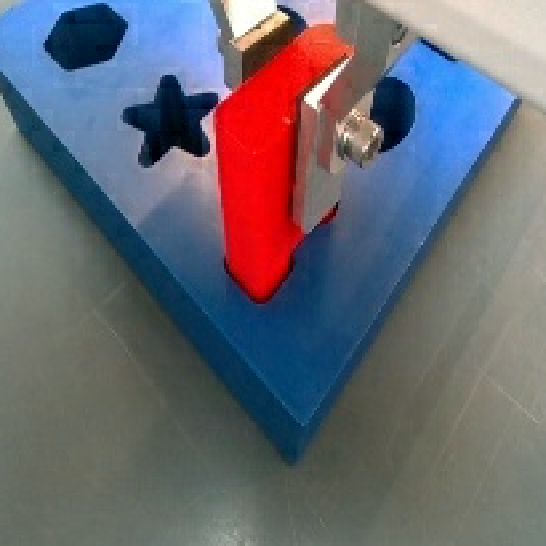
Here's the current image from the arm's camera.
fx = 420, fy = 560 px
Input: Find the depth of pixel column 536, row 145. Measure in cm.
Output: 26.2
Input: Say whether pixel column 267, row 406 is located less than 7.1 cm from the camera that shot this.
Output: No.
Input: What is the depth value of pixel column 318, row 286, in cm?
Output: 16.1
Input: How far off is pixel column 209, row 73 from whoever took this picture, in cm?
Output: 20.5
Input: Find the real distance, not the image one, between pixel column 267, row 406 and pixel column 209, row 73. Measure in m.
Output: 0.125
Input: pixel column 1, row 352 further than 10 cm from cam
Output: Yes.
